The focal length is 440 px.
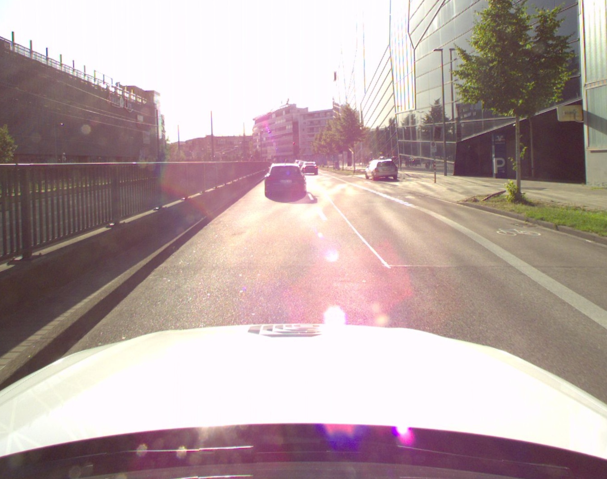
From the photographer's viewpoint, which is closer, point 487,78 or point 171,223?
point 171,223

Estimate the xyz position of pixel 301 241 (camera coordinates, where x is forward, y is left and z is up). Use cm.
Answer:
(828, 6, -1)

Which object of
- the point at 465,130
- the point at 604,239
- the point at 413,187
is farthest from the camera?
the point at 465,130

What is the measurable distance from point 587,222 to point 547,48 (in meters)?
5.64

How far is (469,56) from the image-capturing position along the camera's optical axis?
13.1m

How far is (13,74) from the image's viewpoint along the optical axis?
68629 mm

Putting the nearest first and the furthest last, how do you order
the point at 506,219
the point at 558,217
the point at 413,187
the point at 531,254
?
the point at 531,254, the point at 558,217, the point at 506,219, the point at 413,187

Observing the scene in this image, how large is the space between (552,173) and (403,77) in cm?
1950

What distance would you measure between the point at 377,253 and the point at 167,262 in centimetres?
329

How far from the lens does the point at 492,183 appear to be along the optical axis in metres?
20.4

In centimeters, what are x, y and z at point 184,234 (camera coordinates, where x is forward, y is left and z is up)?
(860, 234, 12)

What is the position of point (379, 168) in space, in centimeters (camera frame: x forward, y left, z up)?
(3126, -531, 503)

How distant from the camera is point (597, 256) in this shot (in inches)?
276

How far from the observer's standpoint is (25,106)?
7171 cm

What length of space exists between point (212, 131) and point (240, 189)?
46202 mm

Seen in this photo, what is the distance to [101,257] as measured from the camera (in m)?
5.97

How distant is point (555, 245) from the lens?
309 inches

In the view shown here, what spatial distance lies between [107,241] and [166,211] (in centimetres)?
308

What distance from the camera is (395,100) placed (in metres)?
44.0

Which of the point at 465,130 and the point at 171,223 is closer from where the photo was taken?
the point at 171,223

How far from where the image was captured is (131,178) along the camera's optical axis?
7.58 m

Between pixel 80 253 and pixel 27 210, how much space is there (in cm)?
100

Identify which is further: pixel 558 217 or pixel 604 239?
pixel 558 217
